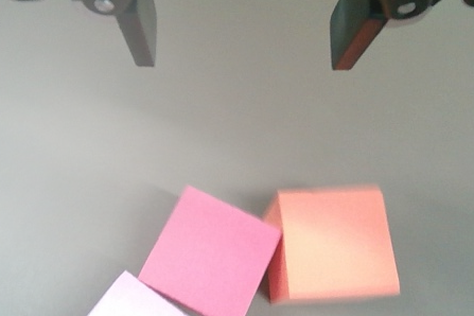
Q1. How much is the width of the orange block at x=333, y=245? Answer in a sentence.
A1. I'd put it at 6.5 cm.

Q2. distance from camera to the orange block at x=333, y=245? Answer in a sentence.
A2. That's 22.9 cm.

